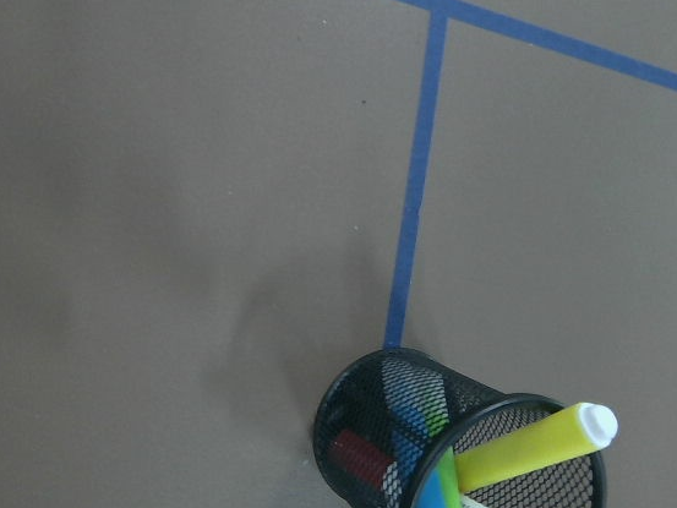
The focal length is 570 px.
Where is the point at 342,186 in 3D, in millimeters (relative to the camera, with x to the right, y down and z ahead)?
(2, -32, 267)

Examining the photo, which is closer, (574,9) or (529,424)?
(529,424)

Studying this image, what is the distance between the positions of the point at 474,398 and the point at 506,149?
14.3cm

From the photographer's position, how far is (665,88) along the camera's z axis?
1.106 feet

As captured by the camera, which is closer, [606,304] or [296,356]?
[296,356]

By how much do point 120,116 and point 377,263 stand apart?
5.15 inches

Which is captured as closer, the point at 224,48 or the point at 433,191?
the point at 224,48

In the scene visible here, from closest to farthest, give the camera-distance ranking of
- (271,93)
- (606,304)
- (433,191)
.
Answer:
1. (271,93)
2. (433,191)
3. (606,304)

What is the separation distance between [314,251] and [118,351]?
9.5 centimetres

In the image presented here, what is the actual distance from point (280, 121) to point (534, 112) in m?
0.140

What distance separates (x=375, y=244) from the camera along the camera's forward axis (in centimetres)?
27.6

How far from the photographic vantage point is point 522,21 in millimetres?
295

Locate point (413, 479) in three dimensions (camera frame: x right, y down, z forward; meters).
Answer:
(0.026, 0.077, 0.193)

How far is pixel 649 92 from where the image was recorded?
33.2 cm

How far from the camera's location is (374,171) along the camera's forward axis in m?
0.272

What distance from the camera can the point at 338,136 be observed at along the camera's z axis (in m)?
0.264

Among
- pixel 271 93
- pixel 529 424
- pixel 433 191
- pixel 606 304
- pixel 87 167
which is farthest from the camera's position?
pixel 606 304

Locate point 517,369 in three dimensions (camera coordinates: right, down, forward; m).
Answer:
(0.100, 0.064, 0.315)

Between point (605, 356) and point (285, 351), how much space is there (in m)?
0.200

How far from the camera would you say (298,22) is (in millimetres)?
253

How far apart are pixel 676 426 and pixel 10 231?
0.398 m

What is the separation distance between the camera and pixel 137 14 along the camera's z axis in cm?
22.9

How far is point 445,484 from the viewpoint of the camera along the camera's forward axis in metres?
0.203
